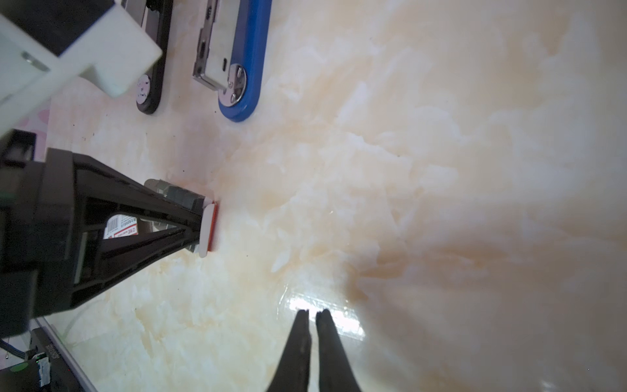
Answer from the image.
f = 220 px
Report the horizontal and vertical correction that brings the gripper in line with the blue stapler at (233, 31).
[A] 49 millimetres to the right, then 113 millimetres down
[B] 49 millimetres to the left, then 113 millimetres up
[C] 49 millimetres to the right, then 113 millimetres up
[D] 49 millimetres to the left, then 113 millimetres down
[B]
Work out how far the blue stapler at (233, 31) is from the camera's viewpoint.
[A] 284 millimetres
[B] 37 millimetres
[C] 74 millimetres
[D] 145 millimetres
[D]
